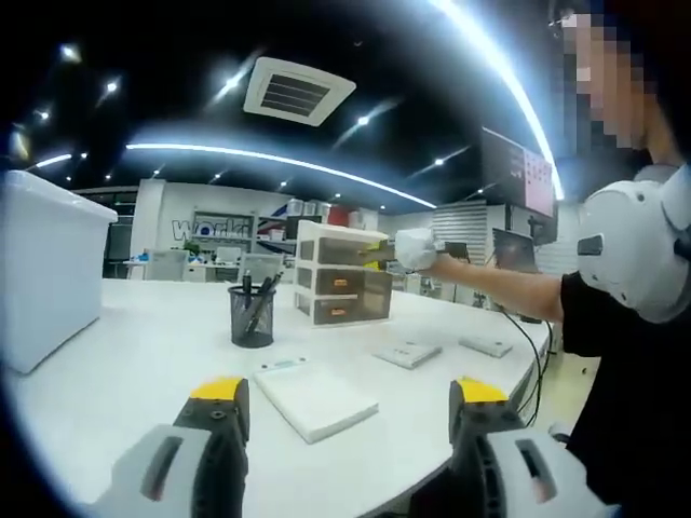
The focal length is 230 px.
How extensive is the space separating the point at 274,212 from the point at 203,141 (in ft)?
8.88

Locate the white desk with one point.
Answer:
(140, 378)

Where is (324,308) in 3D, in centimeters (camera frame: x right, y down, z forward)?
(-5.7, 7.7, 51.3)

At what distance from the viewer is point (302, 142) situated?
316.5cm

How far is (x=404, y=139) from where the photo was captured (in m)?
2.92

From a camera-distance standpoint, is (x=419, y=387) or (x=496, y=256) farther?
(x=496, y=256)

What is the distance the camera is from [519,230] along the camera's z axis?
376.1 cm

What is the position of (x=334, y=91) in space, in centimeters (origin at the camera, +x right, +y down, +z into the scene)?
(-14.4, -170.9, 161.2)

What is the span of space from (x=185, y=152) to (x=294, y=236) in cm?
285.1

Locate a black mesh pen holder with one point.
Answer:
(252,315)

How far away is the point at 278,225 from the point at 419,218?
3669 millimetres

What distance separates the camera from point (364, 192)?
535.3cm

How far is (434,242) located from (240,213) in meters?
5.24

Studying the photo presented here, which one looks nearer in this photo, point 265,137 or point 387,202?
point 265,137

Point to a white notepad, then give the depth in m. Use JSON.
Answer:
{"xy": [315, 397], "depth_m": 0.214}

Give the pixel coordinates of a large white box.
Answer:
(49, 270)

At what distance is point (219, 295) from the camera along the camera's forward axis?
74.2cm

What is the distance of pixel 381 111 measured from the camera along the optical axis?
7.587 feet

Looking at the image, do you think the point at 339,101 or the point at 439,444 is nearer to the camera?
the point at 439,444

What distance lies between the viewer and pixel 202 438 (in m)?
0.05

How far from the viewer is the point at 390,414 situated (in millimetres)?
211
